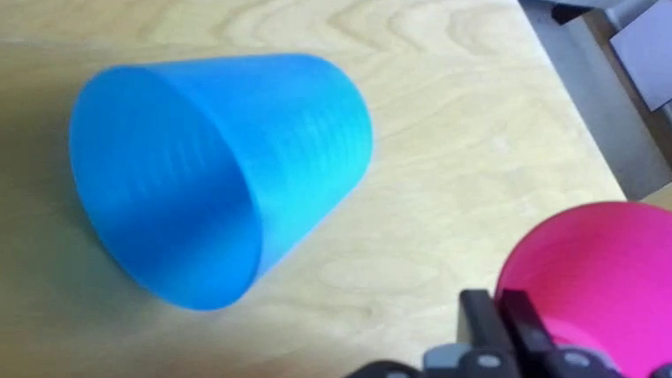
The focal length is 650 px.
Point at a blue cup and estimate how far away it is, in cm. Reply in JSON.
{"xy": [180, 207], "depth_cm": 21.5}
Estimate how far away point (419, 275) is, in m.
0.29
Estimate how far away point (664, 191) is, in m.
1.71
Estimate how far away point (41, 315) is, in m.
0.20
